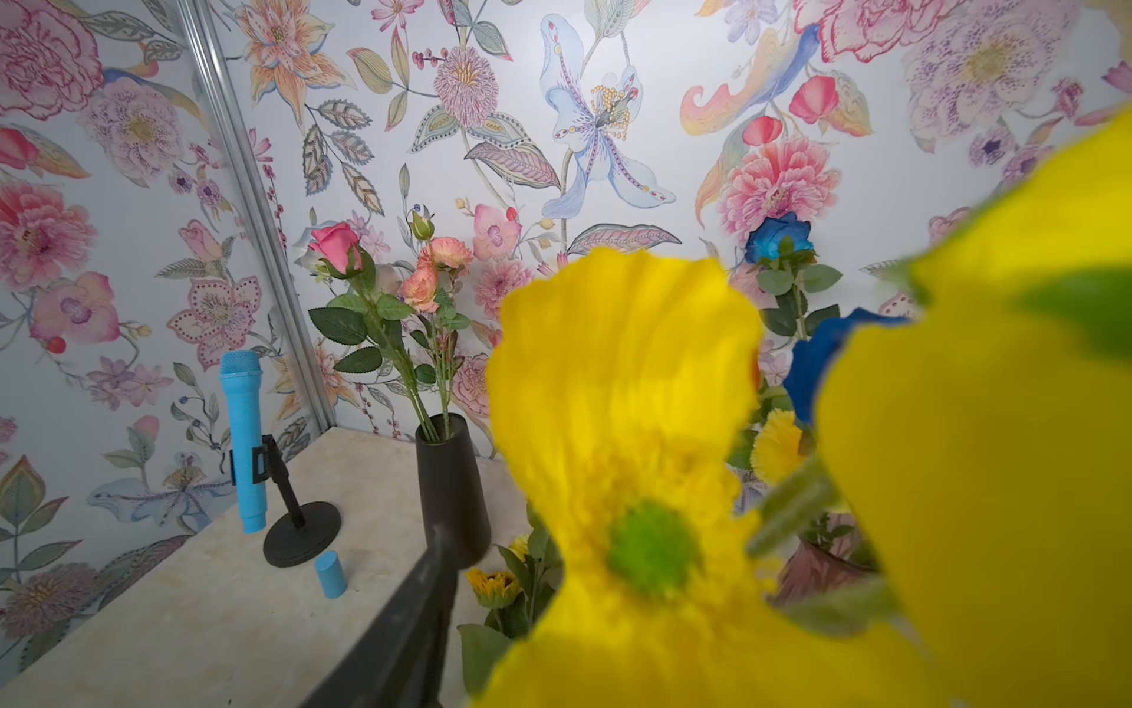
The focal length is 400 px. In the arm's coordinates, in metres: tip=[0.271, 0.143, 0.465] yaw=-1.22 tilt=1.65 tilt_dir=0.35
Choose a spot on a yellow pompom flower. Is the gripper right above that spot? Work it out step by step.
Yellow pompom flower: pixel (780, 433)
Spot straight below the gripper: (555, 564)
Offset right in the picture ≈ 0.166 m
Offset up in the picture ≈ 0.188 m
Picture right, in the arm's axes = (cos(yaw), sin(yaw)) = (cos(-1.22), sin(-1.22)) = (0.344, -0.939)
Picture up, in the arm's axes = (-sin(yaw), cos(yaw)) = (0.939, 0.344)
Move = offset right * picture right + offset up * picture up = 0.166 * (0.344, -0.939) + 0.188 * (0.939, 0.344) = (0.234, -0.091) m
Goal = tip + move = (0.271, 0.143) + (0.234, -0.091) = (0.505, 0.052) m
Distance to move = sqrt(0.234^2 + (-0.091)^2) = 0.251 m
Lined up (within 0.02 m)? 0.251 >= 0.02, so no
